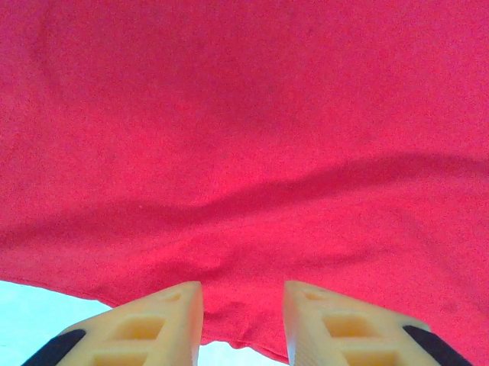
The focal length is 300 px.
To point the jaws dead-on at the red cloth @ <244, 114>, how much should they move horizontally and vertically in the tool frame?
0.2 cm right, then 3.6 cm up
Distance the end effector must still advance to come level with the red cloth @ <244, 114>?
9.0 cm
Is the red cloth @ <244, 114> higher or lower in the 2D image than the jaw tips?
higher
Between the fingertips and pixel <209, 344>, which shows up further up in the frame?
the fingertips
